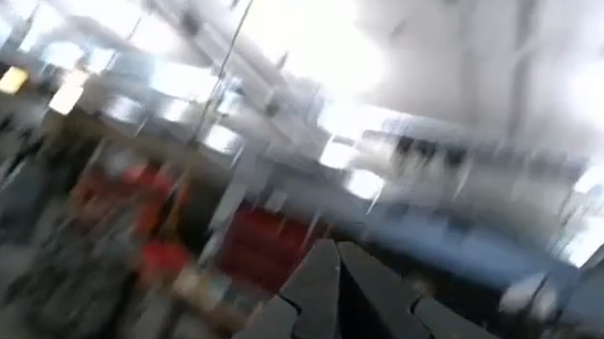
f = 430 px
(1) Find the distance between the surface at x=266, y=193 and the camera.
Solution: 4.45 m
(2) farther from camera: the surface at x=143, y=217 or the surface at x=294, y=280?
Solution: the surface at x=143, y=217
(3) Work out how far the surface at x=311, y=19 is from the camera's viewpoint.
Solution: 3.32 m
(4) Let me know the depth of the surface at x=399, y=86.
Solution: 3.54 m
(5) what depth is the surface at x=551, y=252 at
Solution: 4.02 m
(6) How far does the camera sit from the surface at x=156, y=228?
Solution: 3.50 m
